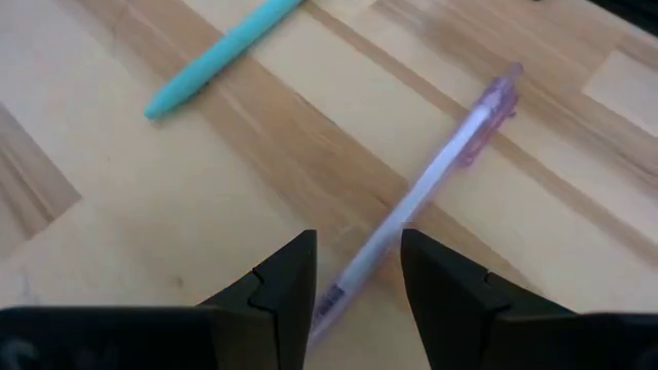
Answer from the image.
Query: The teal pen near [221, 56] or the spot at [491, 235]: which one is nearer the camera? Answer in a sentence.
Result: It looks like the spot at [491, 235] is nearer.
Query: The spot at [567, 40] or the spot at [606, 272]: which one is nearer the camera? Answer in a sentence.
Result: It looks like the spot at [606, 272] is nearer.
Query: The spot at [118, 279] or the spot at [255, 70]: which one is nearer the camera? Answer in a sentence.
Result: It looks like the spot at [118, 279] is nearer.
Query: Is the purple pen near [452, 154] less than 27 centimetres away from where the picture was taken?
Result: Yes
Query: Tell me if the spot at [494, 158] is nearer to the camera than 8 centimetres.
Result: No
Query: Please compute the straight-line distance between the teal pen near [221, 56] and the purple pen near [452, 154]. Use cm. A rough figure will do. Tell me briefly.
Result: Roughly 10 centimetres.
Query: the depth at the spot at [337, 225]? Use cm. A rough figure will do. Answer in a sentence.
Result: The spot at [337, 225] sits about 11 centimetres away.
